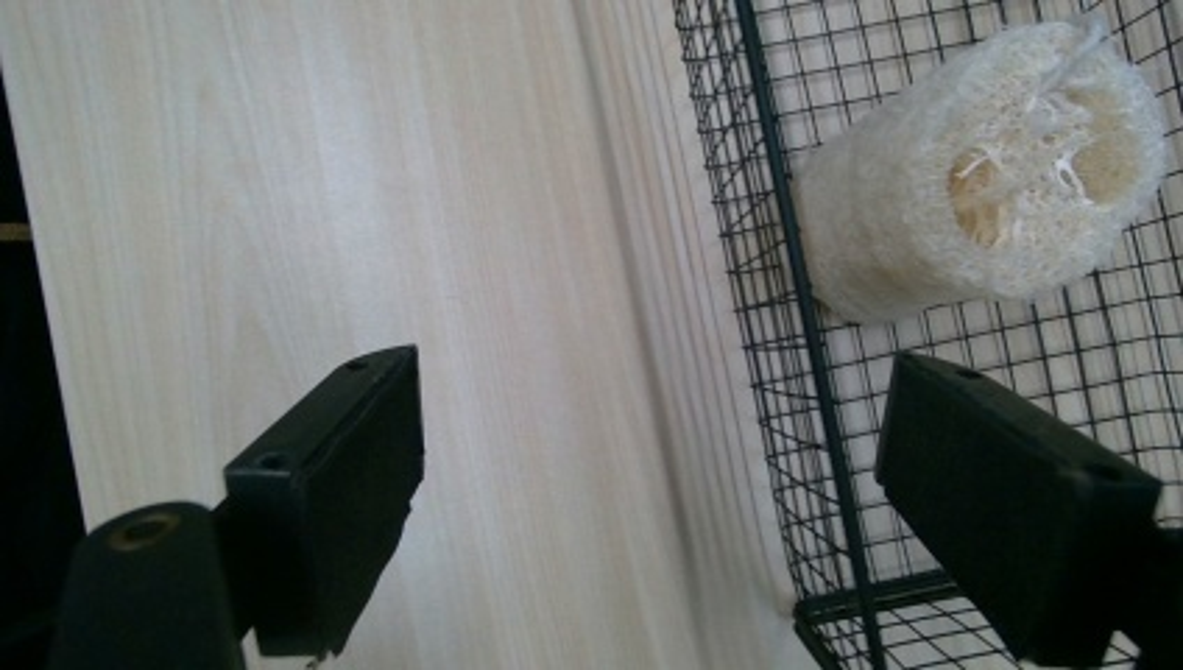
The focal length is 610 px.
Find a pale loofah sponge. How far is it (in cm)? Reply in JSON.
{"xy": [972, 199], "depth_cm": 14.1}
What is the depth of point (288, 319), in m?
0.22
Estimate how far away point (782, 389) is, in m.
0.22
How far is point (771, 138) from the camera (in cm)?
14.0
